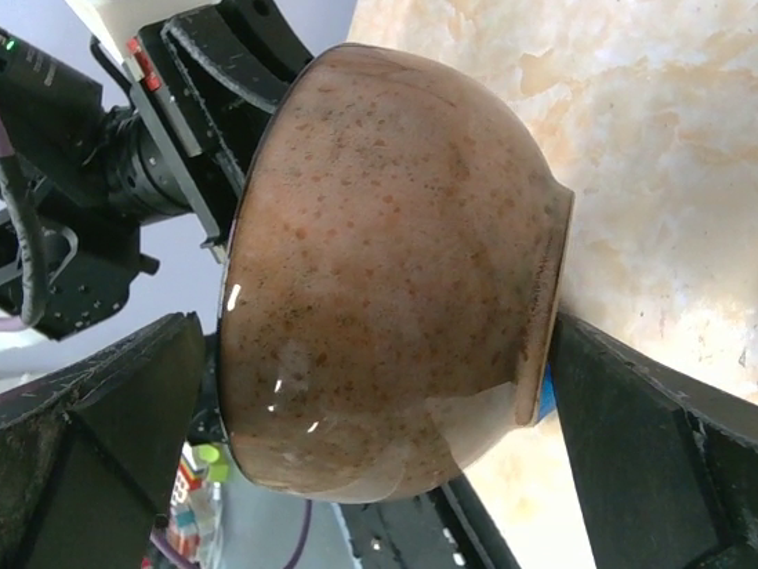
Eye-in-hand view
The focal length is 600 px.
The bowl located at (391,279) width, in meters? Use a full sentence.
The bowl located at (391,279) is roughly 0.071 m across.

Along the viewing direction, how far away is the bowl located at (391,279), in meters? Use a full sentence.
The distance from the camera to the bowl located at (391,279) is 0.119 m.

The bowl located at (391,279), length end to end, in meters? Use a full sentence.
The object referred to as the bowl located at (391,279) is roughly 0.106 m long.

